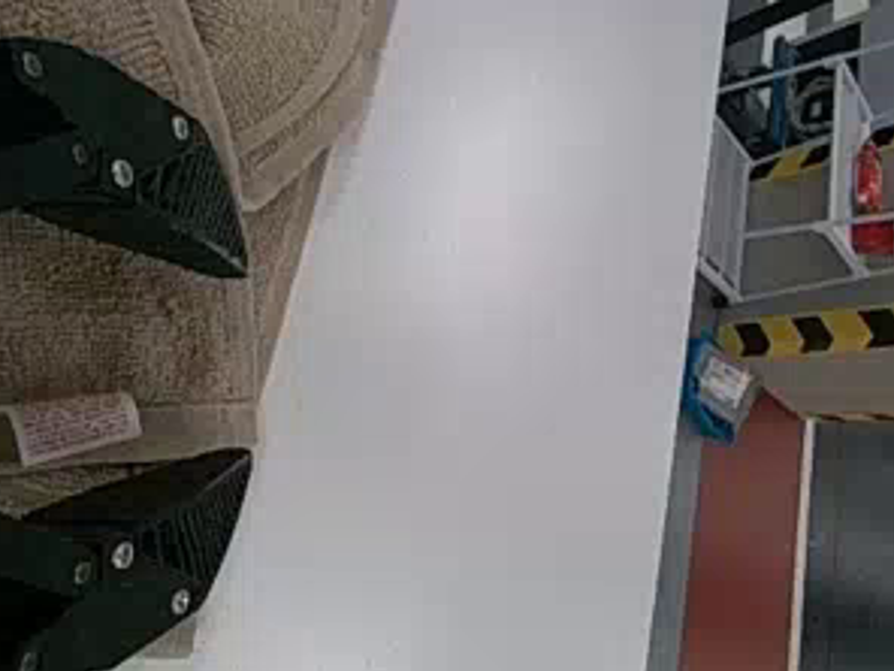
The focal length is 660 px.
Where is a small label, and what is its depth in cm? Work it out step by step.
Position in the image: (73, 427)
Edges: (16, 435), (136, 421)
Span in the image = √((136 - 16)² + (435 - 421)²) = 121 px
Real span ≈ 3.2 cm
Distance = focal length · real span / span in the image = 660 · 3.2 / 121 = 17.5 cm
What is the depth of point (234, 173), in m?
0.21
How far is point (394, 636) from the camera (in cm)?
25.8
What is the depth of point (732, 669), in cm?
216.1
